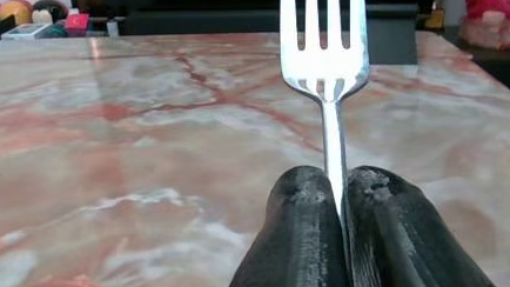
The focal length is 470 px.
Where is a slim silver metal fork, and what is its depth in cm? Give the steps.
Position in the image: (337, 68)
Edge pixels: (288, 84), (364, 84)
Span in pixels = 364 - 288 = 76 px
Real span ≈ 2.1 cm
Depth = focal length * real span / span in pixels = 470 * 2.1 / 76 = 13.0 cm
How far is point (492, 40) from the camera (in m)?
1.240
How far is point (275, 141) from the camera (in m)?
0.368
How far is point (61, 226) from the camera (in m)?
0.275
